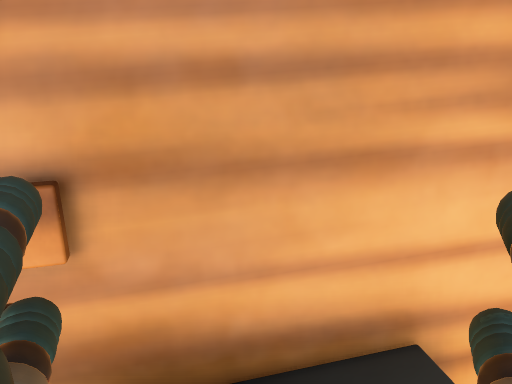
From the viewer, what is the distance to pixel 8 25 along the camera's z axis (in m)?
0.149

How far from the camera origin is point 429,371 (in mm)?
200

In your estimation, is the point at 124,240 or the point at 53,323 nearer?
the point at 53,323

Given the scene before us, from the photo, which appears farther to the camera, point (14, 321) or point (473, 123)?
point (473, 123)

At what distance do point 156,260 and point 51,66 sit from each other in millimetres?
80

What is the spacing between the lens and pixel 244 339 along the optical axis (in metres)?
0.200

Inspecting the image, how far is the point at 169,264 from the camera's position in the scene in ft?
0.600

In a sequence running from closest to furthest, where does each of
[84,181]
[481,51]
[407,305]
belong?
[84,181] < [481,51] < [407,305]

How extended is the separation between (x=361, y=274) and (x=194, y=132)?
96 mm

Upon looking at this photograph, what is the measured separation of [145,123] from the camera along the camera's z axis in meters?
0.167

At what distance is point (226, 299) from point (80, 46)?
0.111 m

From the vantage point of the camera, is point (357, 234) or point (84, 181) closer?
point (84, 181)

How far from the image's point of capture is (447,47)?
184 millimetres

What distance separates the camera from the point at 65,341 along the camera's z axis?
18.2cm

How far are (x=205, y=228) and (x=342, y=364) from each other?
91mm

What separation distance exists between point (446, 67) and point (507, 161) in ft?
0.176

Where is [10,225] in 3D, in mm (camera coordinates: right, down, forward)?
(-53, 7, 99)

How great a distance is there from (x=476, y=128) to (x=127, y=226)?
0.492 ft

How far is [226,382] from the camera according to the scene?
0.203 metres

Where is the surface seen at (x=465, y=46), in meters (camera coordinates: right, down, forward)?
(0.084, -0.059, 0.185)

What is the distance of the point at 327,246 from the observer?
196 mm

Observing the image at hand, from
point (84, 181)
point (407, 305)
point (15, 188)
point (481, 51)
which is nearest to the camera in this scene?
point (15, 188)

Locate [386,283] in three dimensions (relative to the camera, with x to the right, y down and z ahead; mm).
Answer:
(59, 41, 208)
